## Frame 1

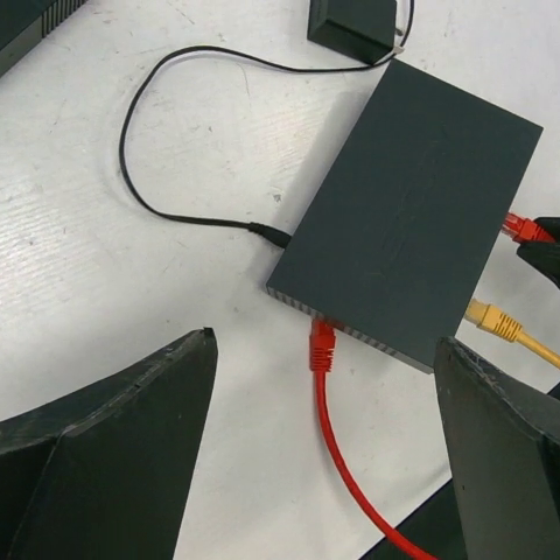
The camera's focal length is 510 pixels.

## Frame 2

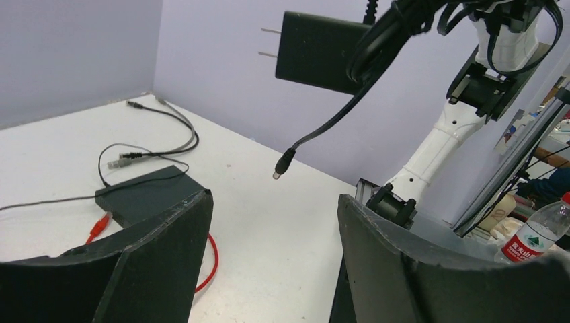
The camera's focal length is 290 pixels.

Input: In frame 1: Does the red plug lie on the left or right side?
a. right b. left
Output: a
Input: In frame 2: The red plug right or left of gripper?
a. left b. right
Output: a
